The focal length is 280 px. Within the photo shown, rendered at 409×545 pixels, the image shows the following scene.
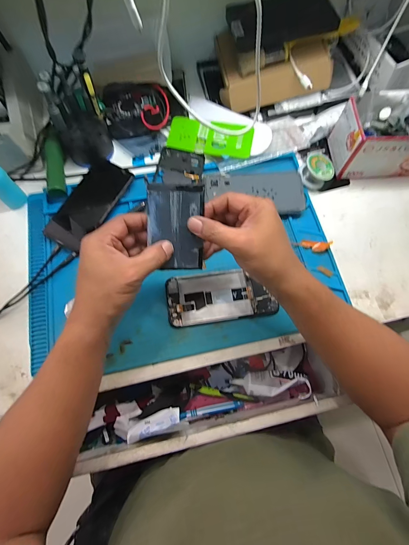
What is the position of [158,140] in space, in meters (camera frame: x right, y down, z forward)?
(-0.088, -0.251, 0.540)

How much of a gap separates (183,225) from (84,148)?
277mm

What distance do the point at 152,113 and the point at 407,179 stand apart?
489mm

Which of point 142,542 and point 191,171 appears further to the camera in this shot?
point 191,171

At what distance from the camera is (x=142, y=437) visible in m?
0.407

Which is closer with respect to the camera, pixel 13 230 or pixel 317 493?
pixel 317 493

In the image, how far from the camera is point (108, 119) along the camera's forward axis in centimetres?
50.2

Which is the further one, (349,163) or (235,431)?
(349,163)

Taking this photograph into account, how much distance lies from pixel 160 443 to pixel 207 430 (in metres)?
0.069

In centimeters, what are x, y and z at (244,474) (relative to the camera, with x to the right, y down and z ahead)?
(4.4, 22.5, 31.7)

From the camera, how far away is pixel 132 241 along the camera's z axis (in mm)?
355

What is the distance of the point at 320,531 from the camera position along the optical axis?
0.798 feet

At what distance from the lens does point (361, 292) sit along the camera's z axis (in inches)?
18.01

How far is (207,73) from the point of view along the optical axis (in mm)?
592

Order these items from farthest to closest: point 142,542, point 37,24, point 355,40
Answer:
point 355,40, point 37,24, point 142,542

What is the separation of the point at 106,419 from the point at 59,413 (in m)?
0.164

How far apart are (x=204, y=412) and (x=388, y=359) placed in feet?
0.956

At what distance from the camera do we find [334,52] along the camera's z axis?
60.4 cm

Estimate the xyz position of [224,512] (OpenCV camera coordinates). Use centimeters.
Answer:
(1.9, 22.5, 26.7)

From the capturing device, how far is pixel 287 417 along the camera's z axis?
0.412 m

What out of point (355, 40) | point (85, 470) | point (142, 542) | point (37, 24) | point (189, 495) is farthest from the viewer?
point (355, 40)

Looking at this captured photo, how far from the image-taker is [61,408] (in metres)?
0.299

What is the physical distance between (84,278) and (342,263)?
40.0 centimetres
